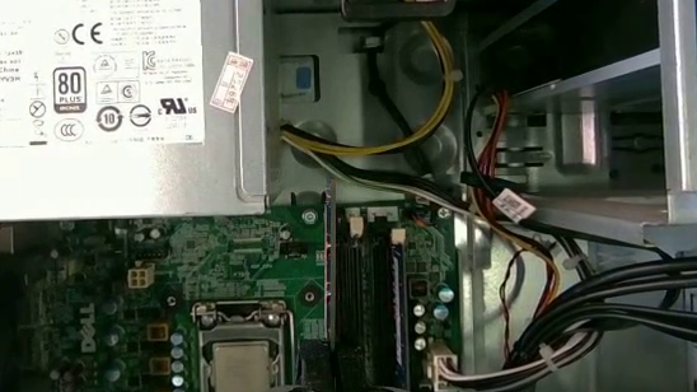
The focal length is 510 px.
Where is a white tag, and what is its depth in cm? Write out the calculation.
Location: (234, 74)
Endpoints: (222, 110), (241, 55)
Span in the image = √((241 - 222)² + (110 - 55)²) = 58 px
True span ≈ 1.5 cm
Depth = focal length × true span / span in the image = 510 × 1.5 / 58 = 13.2 cm
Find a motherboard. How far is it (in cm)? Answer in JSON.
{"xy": [155, 316], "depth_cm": 27.1}
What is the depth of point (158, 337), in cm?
26.5
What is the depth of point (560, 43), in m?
0.195
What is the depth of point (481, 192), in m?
0.247
